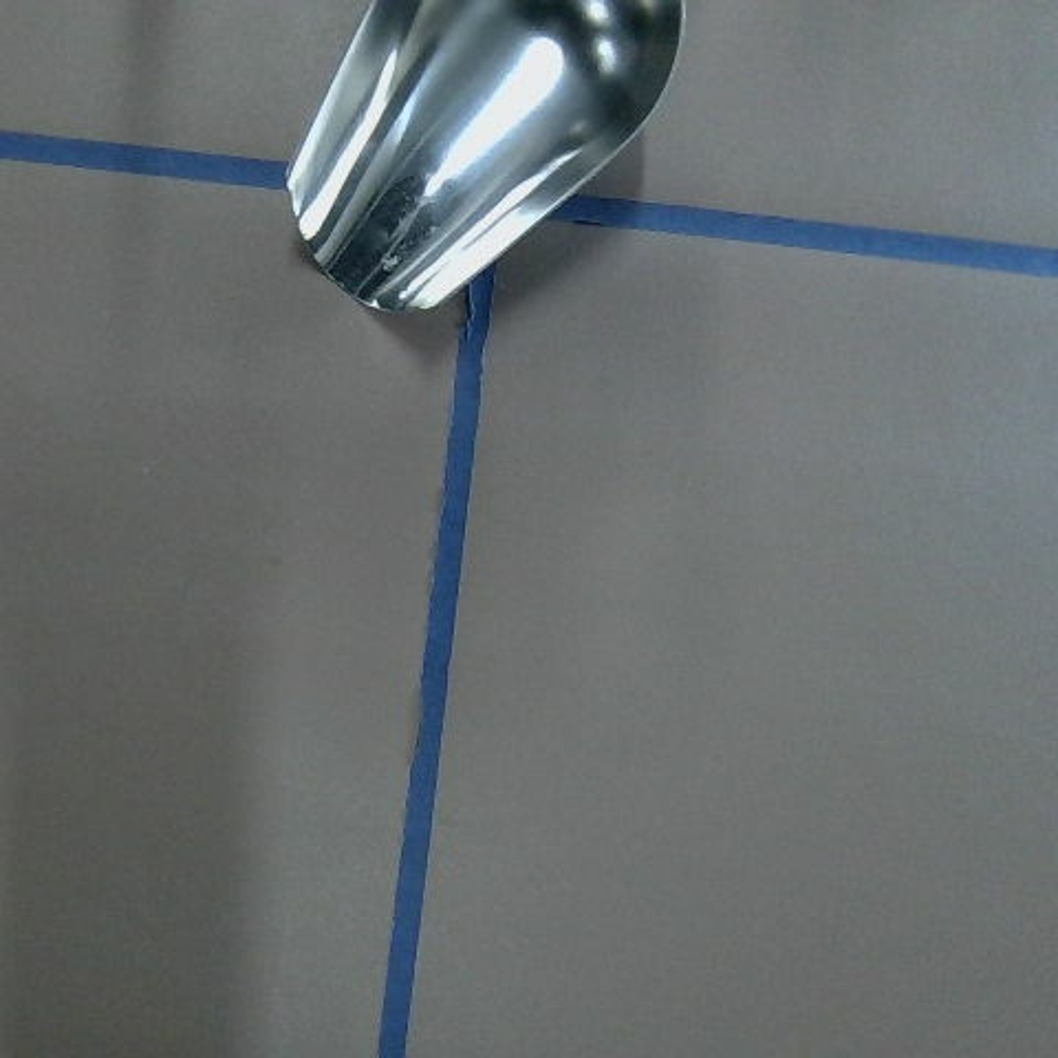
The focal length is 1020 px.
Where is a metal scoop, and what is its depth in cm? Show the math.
Pixel: (468, 115)
Endpoints: (298, 155), (613, 155)
Size in the image = 613 - 298 = 315 px
Physical size: about 10.5 cm
Depth = focal length * physical size / size in the image = 1020 * 10.5 / 315 = 34.0 cm
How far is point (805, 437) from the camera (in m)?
0.366
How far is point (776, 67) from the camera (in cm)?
36.2
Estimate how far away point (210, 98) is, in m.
0.364
